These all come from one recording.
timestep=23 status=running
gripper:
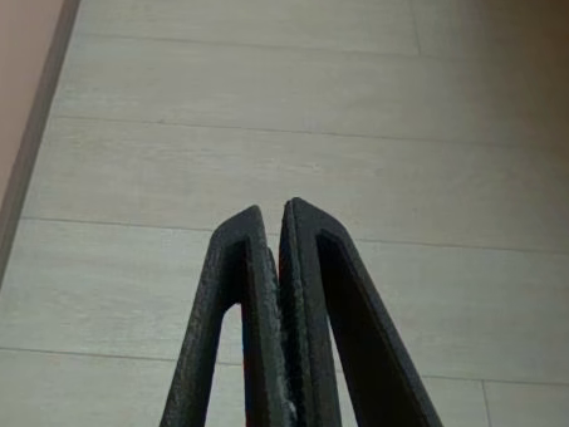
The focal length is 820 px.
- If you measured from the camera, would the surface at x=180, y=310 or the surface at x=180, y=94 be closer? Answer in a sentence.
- In this photo, of the surface at x=180, y=310 and the surface at x=180, y=94, the one closer to the camera is the surface at x=180, y=310.
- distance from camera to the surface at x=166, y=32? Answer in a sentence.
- The distance between the camera and the surface at x=166, y=32 comes out to 1277 mm.
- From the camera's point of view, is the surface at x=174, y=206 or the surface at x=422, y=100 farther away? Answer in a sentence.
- Of the two, the surface at x=422, y=100 and the surface at x=174, y=206, the farther is the surface at x=422, y=100.
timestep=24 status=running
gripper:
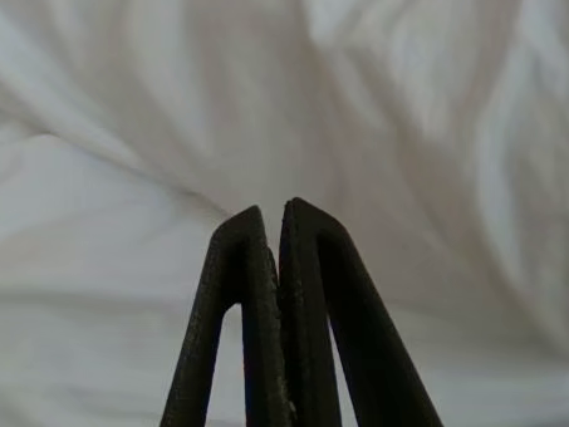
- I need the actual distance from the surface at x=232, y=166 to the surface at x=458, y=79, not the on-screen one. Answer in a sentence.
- A straight line from the surface at x=232, y=166 to the surface at x=458, y=79 would be 111 mm long.
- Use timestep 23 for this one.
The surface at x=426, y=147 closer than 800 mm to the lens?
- no
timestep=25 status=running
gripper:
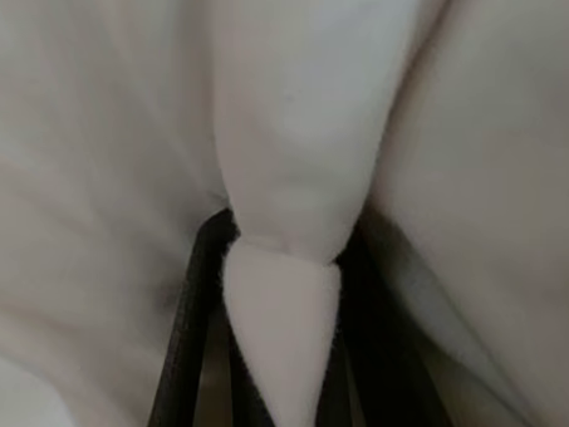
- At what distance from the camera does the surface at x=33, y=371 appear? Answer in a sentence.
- The surface at x=33, y=371 has a depth from the camera of 151 mm.
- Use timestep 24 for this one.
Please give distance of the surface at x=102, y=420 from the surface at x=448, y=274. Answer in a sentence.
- The surface at x=448, y=274 lies at a distance from the surface at x=102, y=420 of about 160 mm.
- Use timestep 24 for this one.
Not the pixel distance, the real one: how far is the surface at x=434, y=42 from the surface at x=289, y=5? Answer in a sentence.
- The straight-line distance between the surface at x=434, y=42 and the surface at x=289, y=5 is 60 mm.
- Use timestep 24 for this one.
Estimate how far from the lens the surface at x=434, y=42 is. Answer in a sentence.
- The surface at x=434, y=42 sits 303 mm from the camera.
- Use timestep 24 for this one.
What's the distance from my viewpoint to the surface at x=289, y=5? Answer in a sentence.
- From where the picture was taken, the surface at x=289, y=5 is about 326 mm away.
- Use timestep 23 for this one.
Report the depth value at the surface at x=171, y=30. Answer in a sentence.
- Judging by eye, the surface at x=171, y=30 is 1283 mm from the camera.
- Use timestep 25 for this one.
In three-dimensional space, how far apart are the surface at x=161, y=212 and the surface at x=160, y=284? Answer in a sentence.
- The surface at x=160, y=284 lies at a distance from the surface at x=161, y=212 of about 13 mm.
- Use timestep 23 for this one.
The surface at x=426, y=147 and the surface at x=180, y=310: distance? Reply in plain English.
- Straight-line distance, the surface at x=426, y=147 to the surface at x=180, y=310: 437 mm.
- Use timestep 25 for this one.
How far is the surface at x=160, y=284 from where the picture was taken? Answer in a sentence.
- The surface at x=160, y=284 appears at a camera distance of 148 mm.
